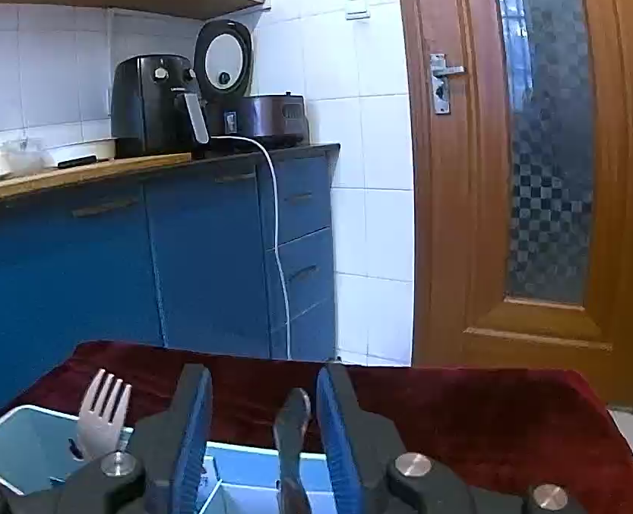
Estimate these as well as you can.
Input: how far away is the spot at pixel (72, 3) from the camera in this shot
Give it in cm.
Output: Approximately 110.9cm.
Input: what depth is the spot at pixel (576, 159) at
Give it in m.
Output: Approximately 1.142m.
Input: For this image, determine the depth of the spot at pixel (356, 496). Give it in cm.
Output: Approximately 7.5cm.
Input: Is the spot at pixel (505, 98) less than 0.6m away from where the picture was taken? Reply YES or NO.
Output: NO.
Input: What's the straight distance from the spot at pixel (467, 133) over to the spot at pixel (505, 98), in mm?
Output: Approximately 156mm.
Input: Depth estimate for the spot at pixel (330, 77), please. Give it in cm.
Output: Approximately 145.5cm.
